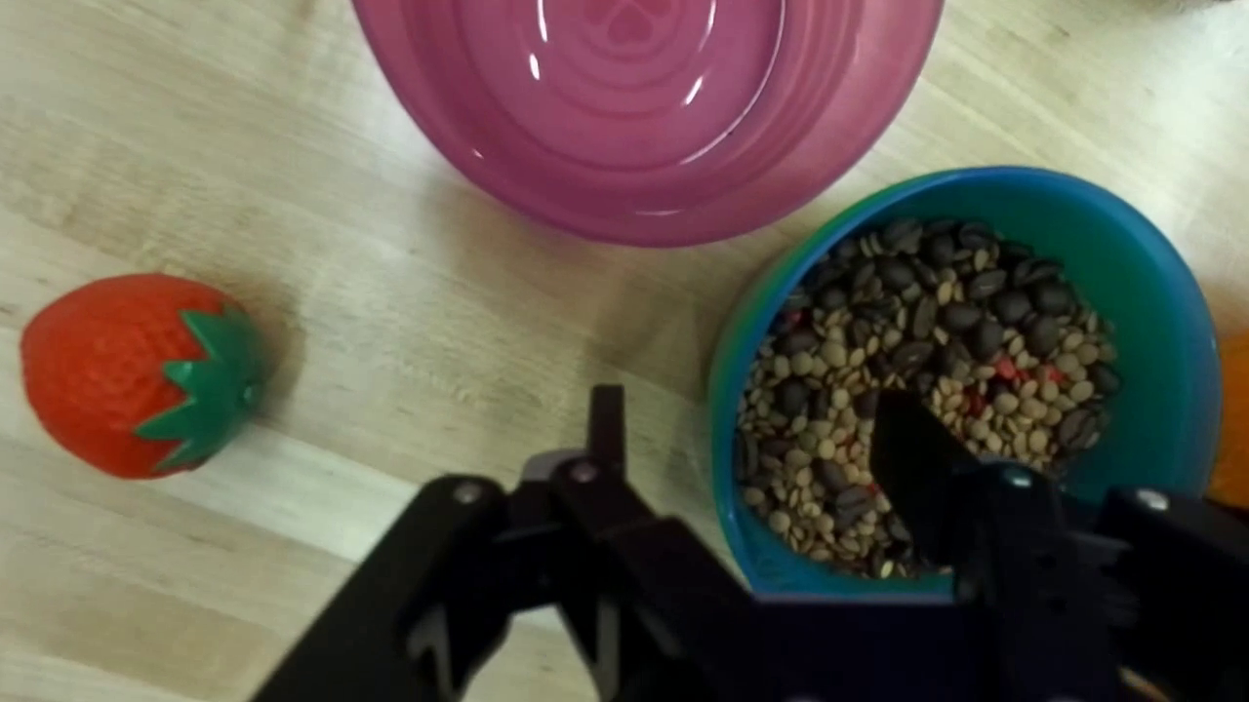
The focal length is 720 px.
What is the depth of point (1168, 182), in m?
0.21
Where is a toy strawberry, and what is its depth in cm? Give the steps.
Position in the image: (138, 376)
Opposite edges: (94, 282), (200, 465)
Apparent size = √((200 - 94)² + (465 - 282)²) = 211 px
Actual size ≈ 4.4 cm
Distance from the camera = focal length · actual size / apparent size = 720 · 4.4 / 211 = 15.0 cm
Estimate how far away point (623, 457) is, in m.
0.13
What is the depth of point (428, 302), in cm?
18.7
